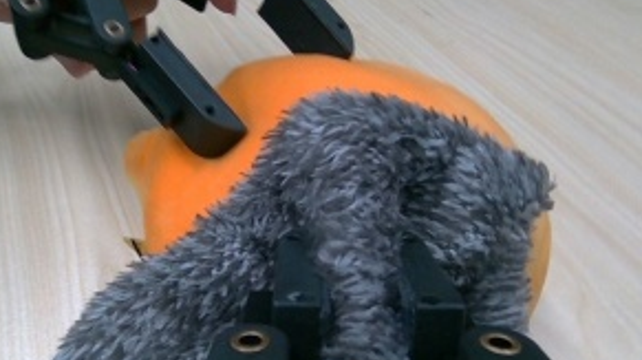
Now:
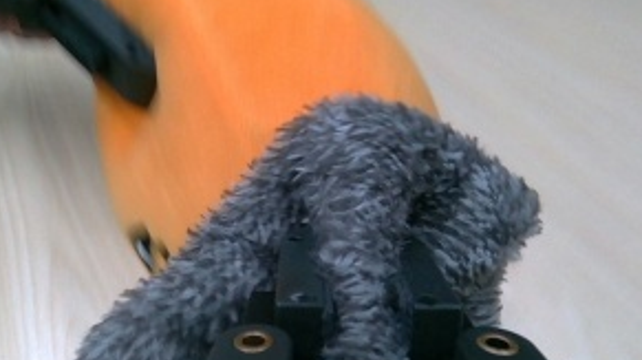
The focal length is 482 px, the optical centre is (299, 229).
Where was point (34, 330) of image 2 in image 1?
hidden
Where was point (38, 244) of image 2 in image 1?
[87, 248]
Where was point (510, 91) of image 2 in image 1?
[571, 112]
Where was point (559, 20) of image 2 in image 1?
[620, 40]
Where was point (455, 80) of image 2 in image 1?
[512, 99]
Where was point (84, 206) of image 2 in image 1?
[134, 212]
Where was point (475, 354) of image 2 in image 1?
on the gripper
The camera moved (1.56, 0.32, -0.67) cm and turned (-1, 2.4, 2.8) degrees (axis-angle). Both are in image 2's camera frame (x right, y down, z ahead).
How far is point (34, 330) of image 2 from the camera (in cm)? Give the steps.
Same point in image 1: hidden, so can't triangulate
Estimated depth ≈ 19.3 cm
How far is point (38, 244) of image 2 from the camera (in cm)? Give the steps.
Same point in image 1: (87, 248)
Lens distortion: small
Corrected for the turn = (87, 248) rotated by (1, -2.4, -2.8) degrees = (64, 251)
Shift in x = 64 − 38 = 26 px
Pixels from centre = 64 − 299 = -235 px
Depth = (focal length × move right − pixels from centre × move ahead) / shift = (482 × 1.56 − (-235) × (-0.67)) / 26 = (751.92 − 157.45) / 26 = 594.47 / 26 = 22.9 cm
